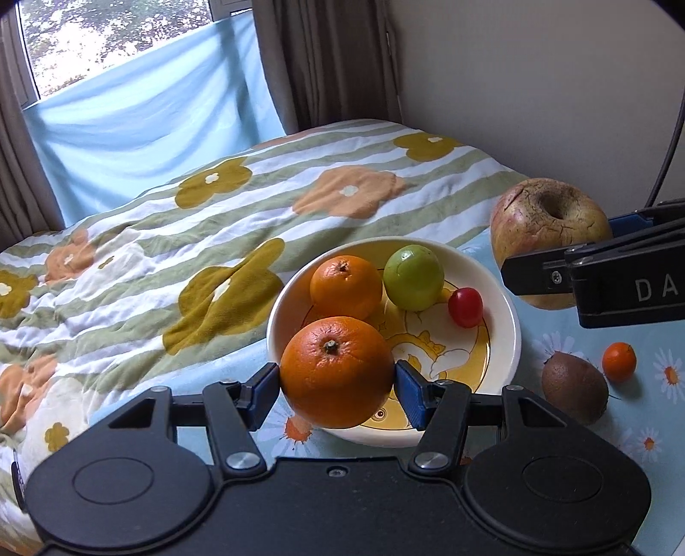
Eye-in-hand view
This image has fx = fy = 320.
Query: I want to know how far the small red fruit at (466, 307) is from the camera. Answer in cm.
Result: 24.8 centimetres
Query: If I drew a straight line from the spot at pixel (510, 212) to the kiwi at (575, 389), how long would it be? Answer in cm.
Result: 14.6 centimetres
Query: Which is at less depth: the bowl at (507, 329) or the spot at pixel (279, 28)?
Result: the bowl at (507, 329)
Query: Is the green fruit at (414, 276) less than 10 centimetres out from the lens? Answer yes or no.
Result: no
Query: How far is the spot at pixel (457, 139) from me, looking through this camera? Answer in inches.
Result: 42.7 inches
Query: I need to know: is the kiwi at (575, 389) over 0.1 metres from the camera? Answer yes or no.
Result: yes
